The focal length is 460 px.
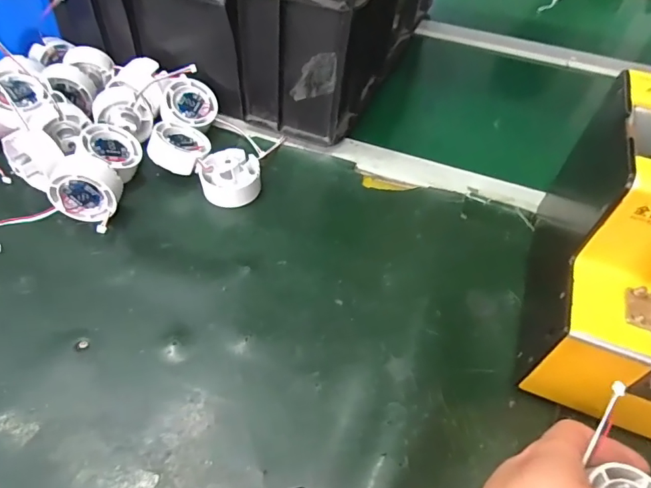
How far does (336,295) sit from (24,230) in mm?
271

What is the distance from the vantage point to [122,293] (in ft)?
1.13

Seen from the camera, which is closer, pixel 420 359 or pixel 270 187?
pixel 420 359

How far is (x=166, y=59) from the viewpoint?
1.595 feet

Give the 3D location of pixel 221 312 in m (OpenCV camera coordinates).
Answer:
(-0.078, 0.051, 0.340)

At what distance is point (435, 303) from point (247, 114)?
11.03 inches

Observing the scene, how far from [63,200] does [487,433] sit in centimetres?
36.6

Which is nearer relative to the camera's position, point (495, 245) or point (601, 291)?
point (601, 291)

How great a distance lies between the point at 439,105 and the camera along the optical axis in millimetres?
751

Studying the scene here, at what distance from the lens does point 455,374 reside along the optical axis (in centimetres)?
32.1

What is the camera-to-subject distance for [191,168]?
423 millimetres

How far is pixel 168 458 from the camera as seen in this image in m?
0.27

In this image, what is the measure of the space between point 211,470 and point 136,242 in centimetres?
19.7

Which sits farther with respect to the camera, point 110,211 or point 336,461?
point 110,211

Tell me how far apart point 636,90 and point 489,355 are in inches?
7.74

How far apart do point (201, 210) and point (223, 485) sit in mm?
230

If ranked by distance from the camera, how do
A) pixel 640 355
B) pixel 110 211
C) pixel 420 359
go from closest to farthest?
pixel 640 355, pixel 420 359, pixel 110 211

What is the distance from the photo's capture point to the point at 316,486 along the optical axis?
0.871 feet

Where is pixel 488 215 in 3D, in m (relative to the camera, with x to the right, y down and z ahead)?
(0.147, -0.026, 0.426)

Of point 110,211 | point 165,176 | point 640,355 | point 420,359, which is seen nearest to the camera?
point 640,355

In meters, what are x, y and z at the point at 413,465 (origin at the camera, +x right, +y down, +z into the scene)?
(0.052, 0.131, 0.276)

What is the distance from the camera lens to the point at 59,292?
33.9cm

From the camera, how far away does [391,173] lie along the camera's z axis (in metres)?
0.47
